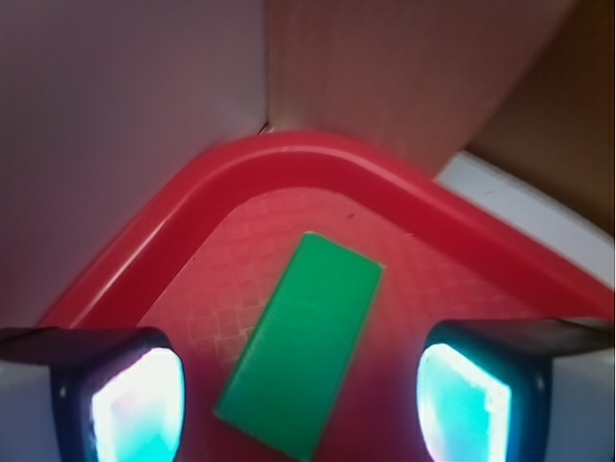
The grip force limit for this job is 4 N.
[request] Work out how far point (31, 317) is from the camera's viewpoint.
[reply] Estimated at 9.8 centimeters.
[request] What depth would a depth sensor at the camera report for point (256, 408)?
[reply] That's 10.0 centimeters.
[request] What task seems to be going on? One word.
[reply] Grasping
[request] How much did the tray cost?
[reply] Can't tell from the photo.
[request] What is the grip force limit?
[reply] 4 N
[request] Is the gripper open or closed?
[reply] The gripper is open.
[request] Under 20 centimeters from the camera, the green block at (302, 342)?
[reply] yes
